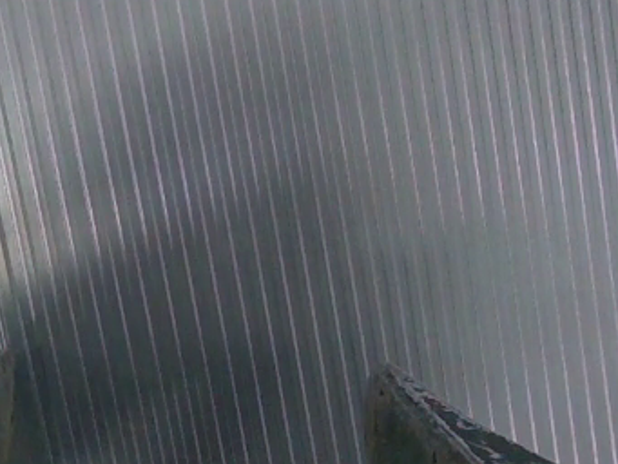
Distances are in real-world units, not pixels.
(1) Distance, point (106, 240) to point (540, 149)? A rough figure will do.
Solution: approx. 0.10 metres
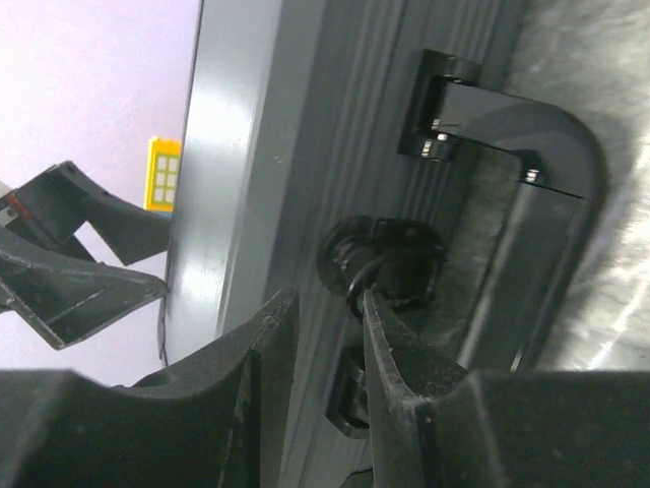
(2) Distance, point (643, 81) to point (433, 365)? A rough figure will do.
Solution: approx. 0.12 metres
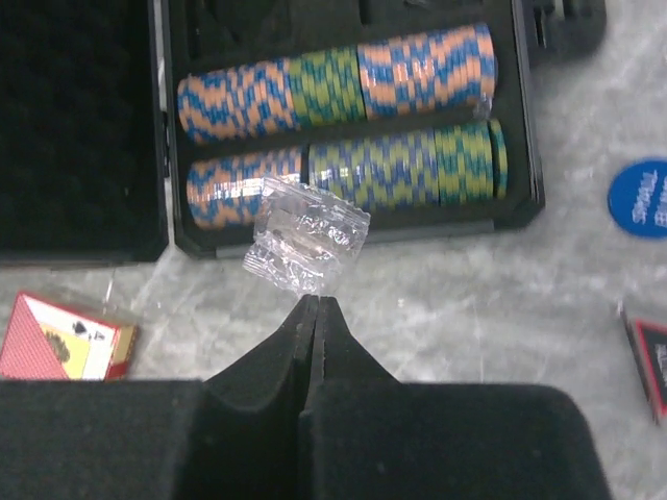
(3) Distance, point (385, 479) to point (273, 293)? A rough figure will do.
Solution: approx. 0.29 metres
